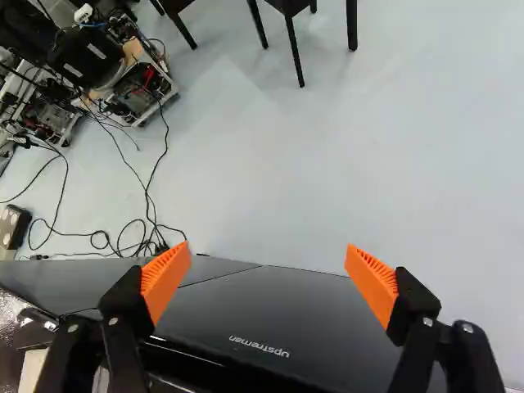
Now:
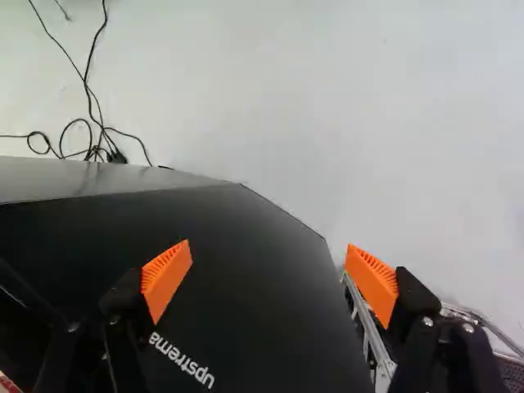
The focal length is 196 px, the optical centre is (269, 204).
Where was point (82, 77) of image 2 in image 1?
[144, 188]
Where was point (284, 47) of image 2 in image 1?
[296, 155]
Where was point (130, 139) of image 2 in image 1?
[176, 233]
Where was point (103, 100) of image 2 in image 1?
[159, 204]
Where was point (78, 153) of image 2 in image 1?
[131, 246]
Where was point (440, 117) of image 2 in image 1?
[442, 192]
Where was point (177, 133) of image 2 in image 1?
[214, 224]
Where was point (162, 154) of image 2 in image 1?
[201, 243]
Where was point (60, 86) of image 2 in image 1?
[127, 195]
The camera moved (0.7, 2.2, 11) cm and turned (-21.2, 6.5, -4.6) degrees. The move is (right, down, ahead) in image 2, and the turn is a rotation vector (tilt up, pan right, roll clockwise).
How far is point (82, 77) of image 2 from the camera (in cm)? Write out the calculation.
Match in image 1: (144, 188)
Lens distortion: too large to triangulate
Depth by eye ≈ 97.7 cm
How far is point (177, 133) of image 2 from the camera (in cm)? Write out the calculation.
Match in image 1: (214, 224)
Lens distortion: small
Without the rotation = (214, 224) rotated by (21.2, -6.5, 4.6) degrees = (188, 143)
Parallax in x = 188 − 177 = 11 px
Pixels from centre = 188 − 269 = -81 px
Depth = (focal length × move right − pixels from centre × move ahead) ÷ parallax = (196 × 0.7 − (-81) × 11) ÷ 11 = (137.2 − (-891)) ÷ 11 = 1028.2 ÷ 11 = 93.5 cm
